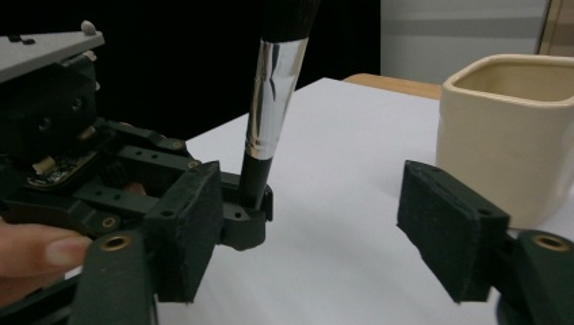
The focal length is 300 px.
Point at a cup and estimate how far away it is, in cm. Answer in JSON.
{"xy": [505, 137], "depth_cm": 18.7}
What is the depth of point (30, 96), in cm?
13.3
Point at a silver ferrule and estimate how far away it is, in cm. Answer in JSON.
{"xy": [279, 62], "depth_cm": 9.2}
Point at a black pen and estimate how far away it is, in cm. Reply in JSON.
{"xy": [295, 25], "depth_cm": 8.5}
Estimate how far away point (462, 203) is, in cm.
7.7
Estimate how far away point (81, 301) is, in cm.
5.2
